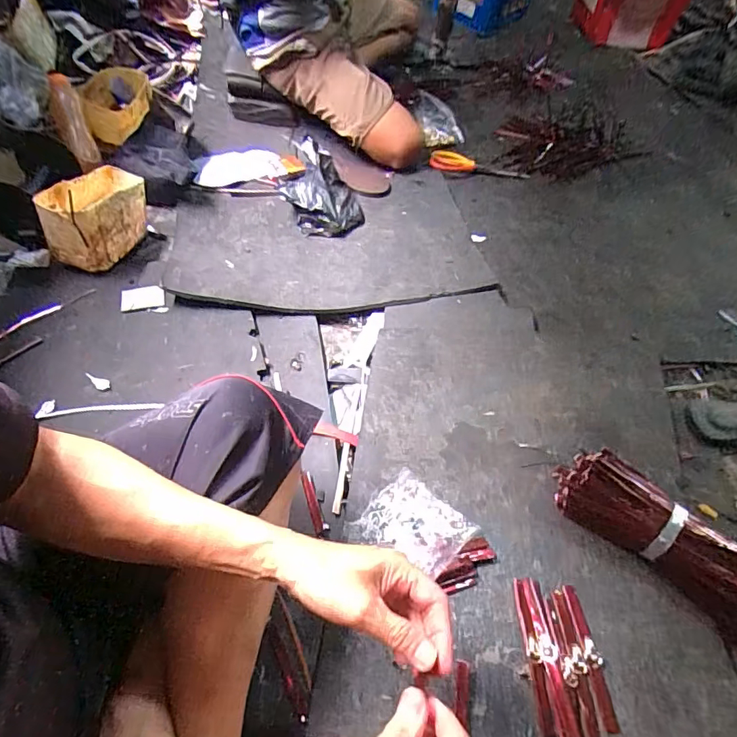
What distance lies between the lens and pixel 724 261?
0.990 metres

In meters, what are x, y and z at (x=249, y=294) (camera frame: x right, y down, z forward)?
(-0.211, -0.128, 0.829)

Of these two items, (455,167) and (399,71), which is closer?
(455,167)

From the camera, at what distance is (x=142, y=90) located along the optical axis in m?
1.061

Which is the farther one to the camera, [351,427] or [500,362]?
[500,362]

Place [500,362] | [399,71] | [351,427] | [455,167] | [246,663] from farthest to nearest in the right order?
[399,71], [455,167], [500,362], [351,427], [246,663]

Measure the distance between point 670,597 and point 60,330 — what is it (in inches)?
35.82

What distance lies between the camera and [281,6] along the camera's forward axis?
105.3 cm

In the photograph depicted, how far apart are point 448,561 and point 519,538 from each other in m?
0.101

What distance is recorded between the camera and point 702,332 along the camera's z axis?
0.852m

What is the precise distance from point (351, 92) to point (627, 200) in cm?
64.3

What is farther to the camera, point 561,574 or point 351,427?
point 351,427

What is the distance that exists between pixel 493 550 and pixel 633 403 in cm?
32.6

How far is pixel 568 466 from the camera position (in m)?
0.649

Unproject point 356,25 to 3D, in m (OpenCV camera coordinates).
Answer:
(-0.042, -0.940, 1.394)

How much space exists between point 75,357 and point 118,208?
28.7 cm

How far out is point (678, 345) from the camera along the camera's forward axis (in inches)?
32.48

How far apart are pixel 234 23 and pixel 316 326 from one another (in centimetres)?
84.7

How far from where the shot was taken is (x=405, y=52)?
145.2 centimetres

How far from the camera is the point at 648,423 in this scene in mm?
709

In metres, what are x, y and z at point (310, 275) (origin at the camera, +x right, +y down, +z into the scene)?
(-0.114, -0.174, 0.909)

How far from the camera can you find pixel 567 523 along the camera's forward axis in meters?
0.602

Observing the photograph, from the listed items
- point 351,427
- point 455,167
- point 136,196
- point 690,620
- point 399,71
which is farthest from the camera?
point 399,71
